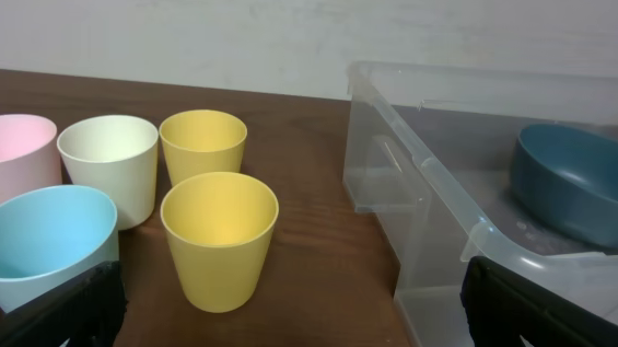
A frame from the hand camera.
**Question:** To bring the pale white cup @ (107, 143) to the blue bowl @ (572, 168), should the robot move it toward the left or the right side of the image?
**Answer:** right

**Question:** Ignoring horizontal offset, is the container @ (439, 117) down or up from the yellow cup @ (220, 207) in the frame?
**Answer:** up

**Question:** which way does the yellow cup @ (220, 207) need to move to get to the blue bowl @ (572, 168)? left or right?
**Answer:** right

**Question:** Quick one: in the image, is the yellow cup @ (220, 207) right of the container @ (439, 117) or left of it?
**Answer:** left

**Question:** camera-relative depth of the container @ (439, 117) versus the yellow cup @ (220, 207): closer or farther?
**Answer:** farther

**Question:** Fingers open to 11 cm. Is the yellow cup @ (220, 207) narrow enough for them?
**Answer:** yes

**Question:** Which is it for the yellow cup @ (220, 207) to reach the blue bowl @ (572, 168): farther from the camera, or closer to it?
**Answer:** farther

